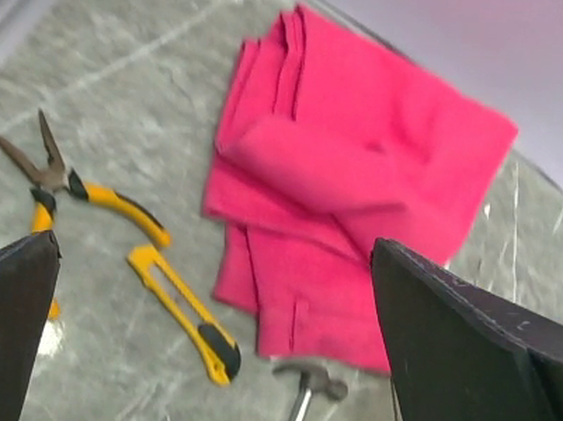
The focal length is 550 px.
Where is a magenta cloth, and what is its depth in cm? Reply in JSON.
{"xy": [350, 208], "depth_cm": 45.9}
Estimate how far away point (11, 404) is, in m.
0.120
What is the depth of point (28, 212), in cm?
41.5
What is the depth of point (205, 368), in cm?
43.4
